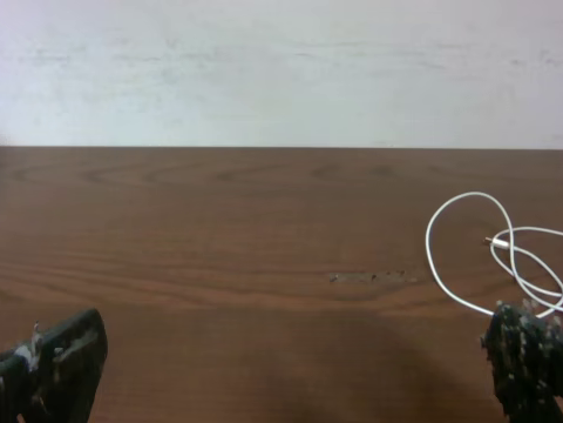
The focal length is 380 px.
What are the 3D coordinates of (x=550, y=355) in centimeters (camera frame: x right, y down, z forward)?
(5.0, 2.7, 6.9)

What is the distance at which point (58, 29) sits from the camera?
554 millimetres

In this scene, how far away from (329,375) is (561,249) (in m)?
0.28

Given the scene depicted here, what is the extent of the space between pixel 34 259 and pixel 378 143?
48.3cm

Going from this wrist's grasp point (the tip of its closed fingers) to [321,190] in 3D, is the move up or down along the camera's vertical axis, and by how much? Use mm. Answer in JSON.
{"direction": "up", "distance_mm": 61}

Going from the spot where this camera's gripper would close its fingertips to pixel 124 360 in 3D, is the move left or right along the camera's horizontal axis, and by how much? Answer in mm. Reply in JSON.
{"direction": "left", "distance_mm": 119}

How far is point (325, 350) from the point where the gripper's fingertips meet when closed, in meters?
0.21

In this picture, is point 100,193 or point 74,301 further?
point 100,193

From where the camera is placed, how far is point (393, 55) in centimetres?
53.3

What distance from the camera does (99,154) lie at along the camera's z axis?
2.017 feet

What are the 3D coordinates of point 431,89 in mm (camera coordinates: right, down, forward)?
(220, -178, 552)

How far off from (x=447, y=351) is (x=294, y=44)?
0.44 m

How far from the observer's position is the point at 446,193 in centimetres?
47.9

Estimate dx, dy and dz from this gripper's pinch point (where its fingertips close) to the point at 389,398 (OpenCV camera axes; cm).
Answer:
(7.1, 9.1, 15.8)

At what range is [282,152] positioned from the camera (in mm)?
602

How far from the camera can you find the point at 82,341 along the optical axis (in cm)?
9.0

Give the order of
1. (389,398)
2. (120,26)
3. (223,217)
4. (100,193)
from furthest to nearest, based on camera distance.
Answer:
(120,26) → (100,193) → (223,217) → (389,398)

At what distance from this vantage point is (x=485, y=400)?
0.25 m

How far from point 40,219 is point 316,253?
33.4 cm

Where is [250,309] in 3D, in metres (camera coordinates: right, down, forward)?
(-0.026, 0.083, 0.325)

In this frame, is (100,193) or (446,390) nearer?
(446,390)

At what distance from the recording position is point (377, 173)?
1.736 feet

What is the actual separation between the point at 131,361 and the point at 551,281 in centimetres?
36.6

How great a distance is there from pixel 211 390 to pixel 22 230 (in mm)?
320

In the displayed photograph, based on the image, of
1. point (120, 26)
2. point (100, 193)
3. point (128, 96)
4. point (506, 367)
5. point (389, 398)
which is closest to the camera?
point (506, 367)

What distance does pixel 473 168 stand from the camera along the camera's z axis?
53.4 cm
